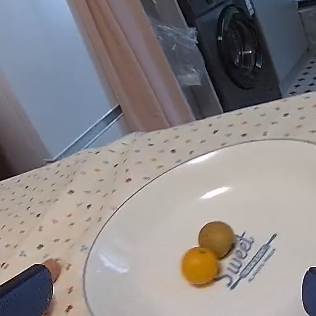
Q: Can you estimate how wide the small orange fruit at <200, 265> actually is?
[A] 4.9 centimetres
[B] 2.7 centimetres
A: [B]
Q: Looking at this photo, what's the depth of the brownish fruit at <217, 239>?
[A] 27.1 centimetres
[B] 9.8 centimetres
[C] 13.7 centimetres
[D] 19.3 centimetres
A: [A]
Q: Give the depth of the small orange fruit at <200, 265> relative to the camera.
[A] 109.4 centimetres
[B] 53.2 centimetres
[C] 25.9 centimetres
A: [C]
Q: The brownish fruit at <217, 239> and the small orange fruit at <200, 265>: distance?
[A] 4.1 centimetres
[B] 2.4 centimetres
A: [B]
